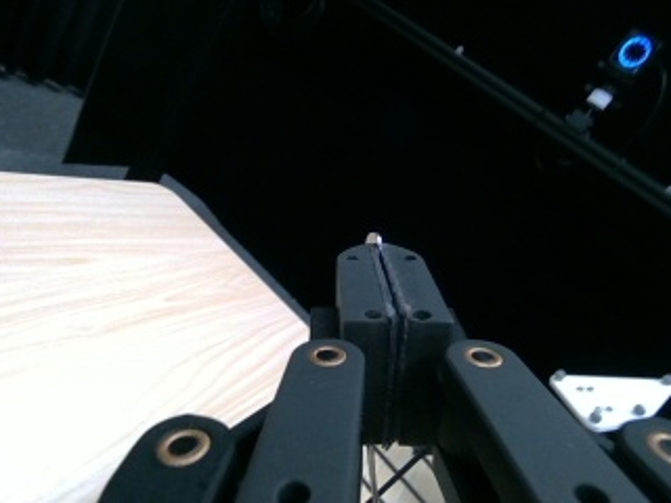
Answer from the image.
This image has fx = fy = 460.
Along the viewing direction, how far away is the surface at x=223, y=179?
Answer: 156.5 cm or so.
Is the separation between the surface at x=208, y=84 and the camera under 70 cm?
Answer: No.
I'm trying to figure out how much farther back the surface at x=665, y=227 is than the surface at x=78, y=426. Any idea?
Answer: 77.3 cm, approximately.
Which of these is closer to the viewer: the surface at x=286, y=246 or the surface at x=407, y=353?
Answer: The surface at x=407, y=353 sits closer.
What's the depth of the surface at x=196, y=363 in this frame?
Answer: About 33.2 cm from the camera.
